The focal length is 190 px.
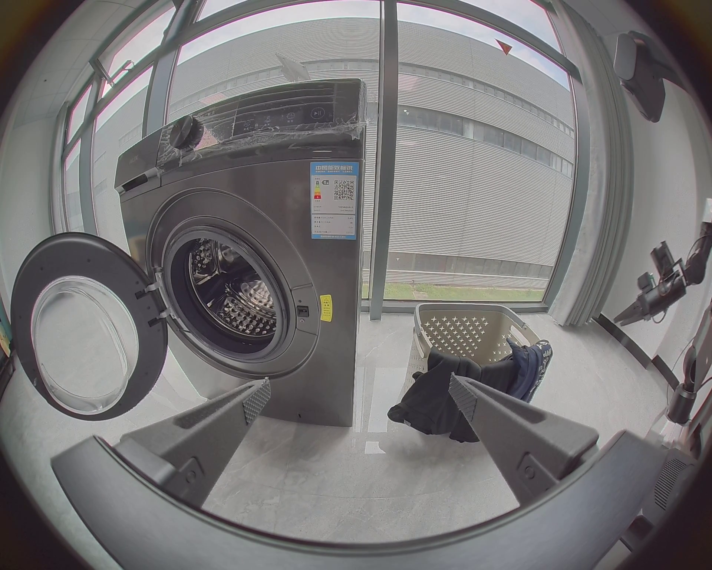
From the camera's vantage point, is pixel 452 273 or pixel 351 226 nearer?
pixel 351 226

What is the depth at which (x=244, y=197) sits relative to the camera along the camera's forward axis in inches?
10.09

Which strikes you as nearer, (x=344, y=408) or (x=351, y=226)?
(x=351, y=226)

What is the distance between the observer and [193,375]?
0.49 metres

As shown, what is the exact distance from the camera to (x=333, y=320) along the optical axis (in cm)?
34.3

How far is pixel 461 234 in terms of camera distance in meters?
1.04

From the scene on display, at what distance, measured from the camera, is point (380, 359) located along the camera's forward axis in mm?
839

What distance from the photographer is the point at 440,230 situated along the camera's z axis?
40.84 inches

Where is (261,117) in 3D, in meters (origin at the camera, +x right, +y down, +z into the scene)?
(-0.132, -0.234, 0.199)

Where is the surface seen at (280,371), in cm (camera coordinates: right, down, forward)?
(-18.4, 21.3, 42.6)

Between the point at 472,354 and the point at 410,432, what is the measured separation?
0.39 m

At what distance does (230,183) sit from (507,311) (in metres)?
0.84

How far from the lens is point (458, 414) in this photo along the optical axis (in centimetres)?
40.2

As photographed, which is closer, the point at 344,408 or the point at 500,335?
the point at 344,408

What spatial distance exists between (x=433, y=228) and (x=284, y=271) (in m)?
0.96

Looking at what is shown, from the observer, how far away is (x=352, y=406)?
0.47m

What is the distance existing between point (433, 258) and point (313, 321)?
3.171 feet

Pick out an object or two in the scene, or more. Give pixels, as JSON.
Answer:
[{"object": "steel drum", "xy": [226, 292]}]
